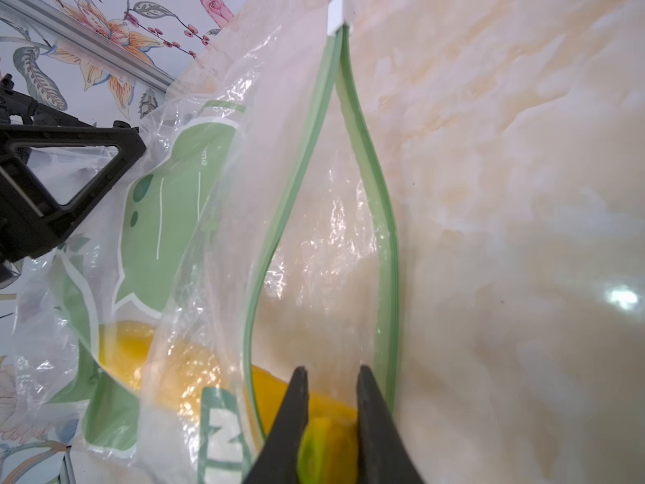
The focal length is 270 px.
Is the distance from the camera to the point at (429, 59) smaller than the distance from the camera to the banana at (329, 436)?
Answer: No.
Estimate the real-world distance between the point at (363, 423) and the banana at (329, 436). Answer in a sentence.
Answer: From the point at (363, 423) to the banana at (329, 436) it is 1.0 cm.
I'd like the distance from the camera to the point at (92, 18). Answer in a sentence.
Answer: The point at (92, 18) has a depth from the camera of 52.9 cm.
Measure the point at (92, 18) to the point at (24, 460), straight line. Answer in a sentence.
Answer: Going straight from the point at (92, 18) to the point at (24, 460) covers 77.1 cm.
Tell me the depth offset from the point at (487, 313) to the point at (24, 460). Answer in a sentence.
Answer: The distance from the camera to the point at (24, 460) exceeds that to the point at (487, 313) by 42.3 cm.
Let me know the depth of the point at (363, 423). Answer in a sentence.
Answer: From the look of it, the point at (363, 423) is 7.3 cm from the camera.
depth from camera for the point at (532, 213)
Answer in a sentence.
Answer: The z-distance from the camera to the point at (532, 213) is 10.9 cm.
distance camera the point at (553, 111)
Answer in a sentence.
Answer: The range from the camera to the point at (553, 111) is 11.1 cm.
